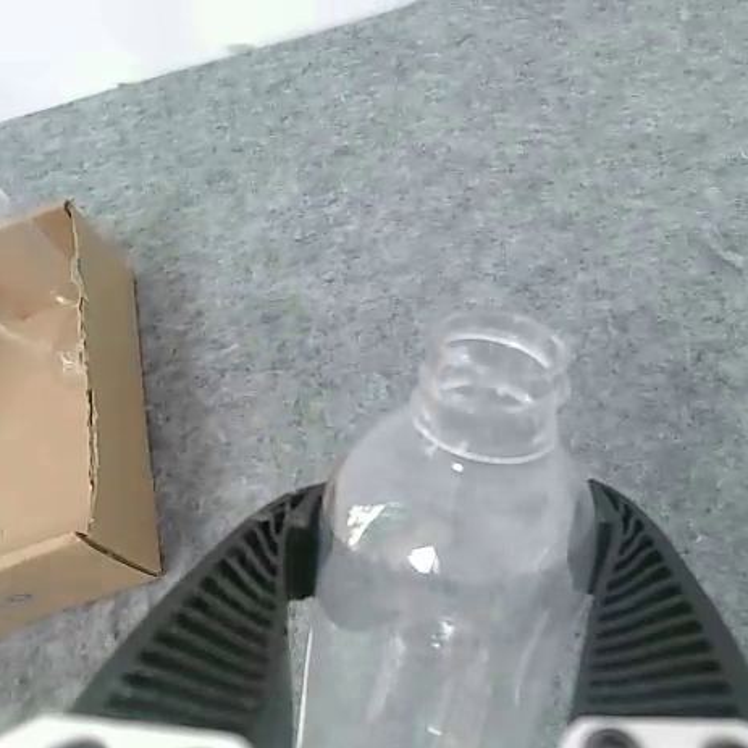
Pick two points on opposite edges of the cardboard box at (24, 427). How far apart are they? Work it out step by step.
Real span ~ 14.7 cm
Endpoints: (6, 227), (41, 616)
Apparent span = sqrt((41 - 6)**2 + (616 - 227)**2) = 391 px
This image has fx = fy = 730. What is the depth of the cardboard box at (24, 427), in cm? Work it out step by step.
Distance = focal length * real span / apparent span = 730 * 14.7 / 391 = 27.4 cm
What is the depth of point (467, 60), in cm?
41.8
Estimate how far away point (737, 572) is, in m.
0.252
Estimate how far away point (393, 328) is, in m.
0.328
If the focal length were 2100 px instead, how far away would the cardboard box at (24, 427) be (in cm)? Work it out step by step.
Distance = focal length * real span / apparent span = 2100 * 14.7 / 391 = 79.0 cm
